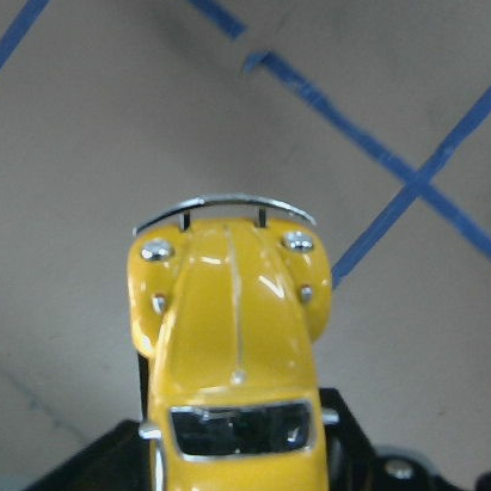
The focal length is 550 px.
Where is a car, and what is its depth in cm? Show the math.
Pixel: (229, 292)
Opposite edges: (136, 350), (311, 350)
Apparent size = 311 − 136 = 175 px
Actual size ≈ 4.2 cm
Distance from the camera = focal length × actual size / apparent size = 550 × 4.2 / 175 = 13.2 cm
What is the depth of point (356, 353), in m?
0.342
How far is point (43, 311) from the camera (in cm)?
34.5
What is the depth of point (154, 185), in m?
0.330
